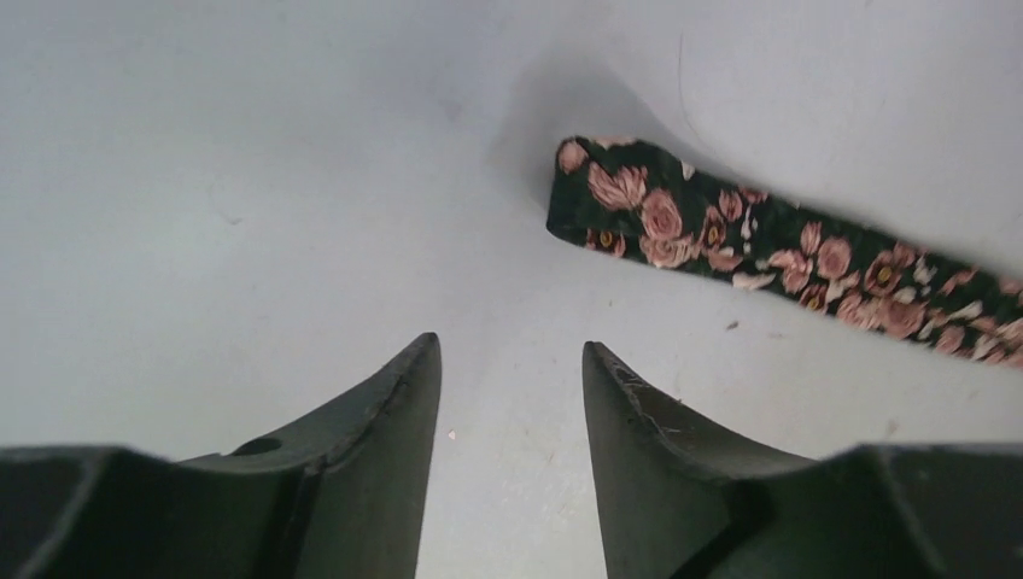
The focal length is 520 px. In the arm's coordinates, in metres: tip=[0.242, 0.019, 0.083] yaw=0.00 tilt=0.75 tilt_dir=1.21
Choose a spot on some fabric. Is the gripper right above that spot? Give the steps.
Fabric: pixel (644, 210)
Where the gripper would land: (454, 302)
Offset right in the image ≈ 0.074 m
Offset up in the image ≈ 0.037 m
Image right, in the arm's axes = (cos(yaw), sin(yaw)) = (cos(0.00), sin(0.00)) = (1.000, 0.000)
Image up, in the arm's axes = (-sin(yaw), cos(yaw)) = (0.000, 1.000)
Move = offset right * image right + offset up * image up = 0.074 * (1.000, 0.000) + 0.037 * (0.000, 1.000) = (0.074, 0.037) m
New position = tip + move = (0.242, 0.019) + (0.074, 0.037) = (0.316, 0.056) m
Distance to move = sqrt(0.074^2 + 0.037^2) = 0.083 m
Lined up (within 0.02 m)? 0.083 >= 0.02, so no
